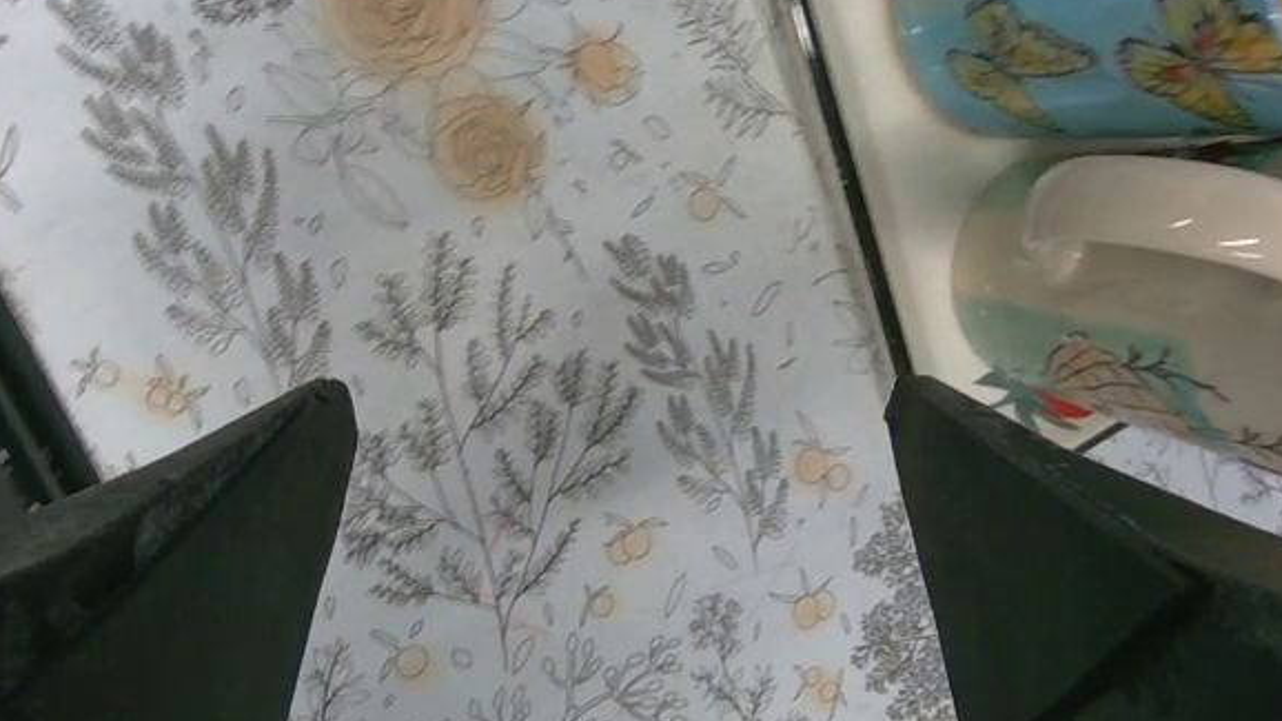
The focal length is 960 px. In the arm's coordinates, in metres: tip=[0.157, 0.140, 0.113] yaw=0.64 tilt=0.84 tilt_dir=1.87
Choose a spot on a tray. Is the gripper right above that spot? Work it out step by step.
Tray: pixel (901, 191)
Where the gripper would land: (477, 311)
Error right in the picture ~ 0.130 m
Error up in the picture ~ 0.030 m
Picture right, in the arm's axes = (cos(yaw), sin(yaw)) = (cos(0.64), sin(0.64)) = (0.802, 0.597)
Picture up, in the arm's axes = (-sin(yaw), cos(yaw)) = (-0.597, 0.802)
Move = error right * picture right + error up * picture up = 0.130 * (0.802, 0.597) + 0.030 * (-0.597, 0.802) = (0.086, 0.102) m
Target = tip + move = (0.157, 0.140) + (0.086, 0.102) = (0.243, 0.242) m
Distance to move = sqrt(0.086**2 + 0.102**2) = 0.133 m
Lined up (within 0.02 m)? 0.133 >= 0.02, so no
